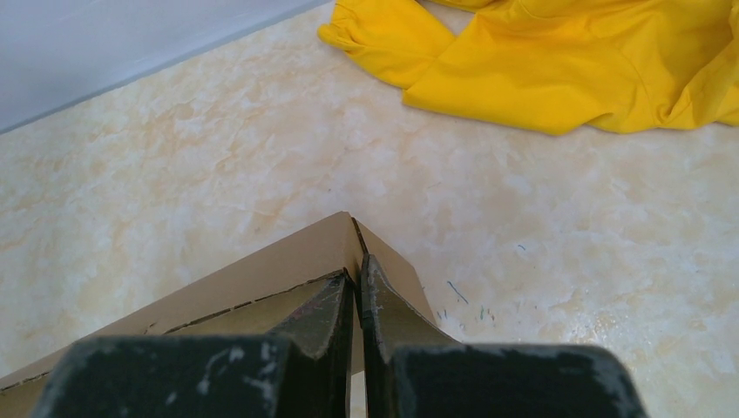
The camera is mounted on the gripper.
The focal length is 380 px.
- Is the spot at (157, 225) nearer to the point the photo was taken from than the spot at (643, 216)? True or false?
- false
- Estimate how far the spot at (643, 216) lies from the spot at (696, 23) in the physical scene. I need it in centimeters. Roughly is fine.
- 16 centimeters
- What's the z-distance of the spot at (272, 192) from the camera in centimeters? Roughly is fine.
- 40 centimeters
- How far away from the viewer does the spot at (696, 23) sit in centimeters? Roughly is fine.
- 30 centimeters
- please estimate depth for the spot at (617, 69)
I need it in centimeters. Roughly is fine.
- 31 centimeters
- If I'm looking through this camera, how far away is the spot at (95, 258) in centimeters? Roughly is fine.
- 44 centimeters
